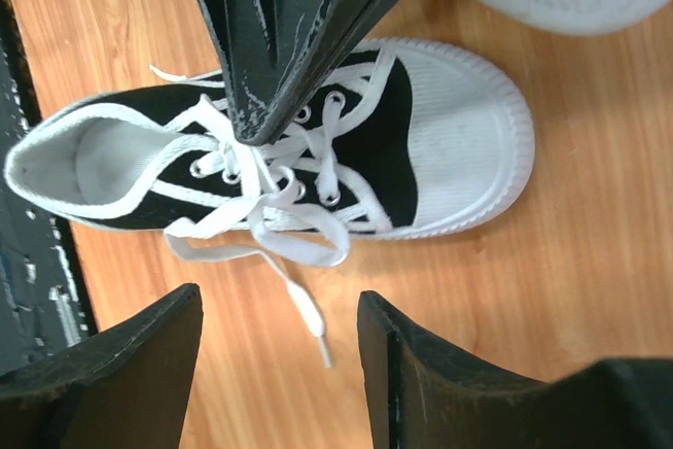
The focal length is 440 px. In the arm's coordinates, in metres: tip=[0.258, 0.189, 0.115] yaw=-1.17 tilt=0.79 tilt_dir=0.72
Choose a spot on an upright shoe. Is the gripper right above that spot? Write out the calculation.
Upright shoe: pixel (460, 124)
Going straight down, the gripper lands at: (320, 268)
Offset right in the image: about 0.058 m
Offset up in the image: about 0.062 m
Image right, in the arm's axes = (cos(yaw), sin(yaw)) = (cos(-1.17), sin(-1.17)) = (0.390, -0.921)
Image up, in the arm's axes = (-sin(yaw), cos(yaw)) = (0.921, 0.390)
Move = offset right * image right + offset up * image up = 0.058 * (0.390, -0.921) + 0.062 * (0.921, 0.390) = (0.080, -0.029) m
New position = tip + move = (0.258, 0.189) + (0.080, -0.029) = (0.338, 0.160) m
Length of the move = sqrt(0.080^2 + (-0.029)^2) = 0.085 m
Lined up (within 0.02 m)? 0.085 >= 0.02, so no
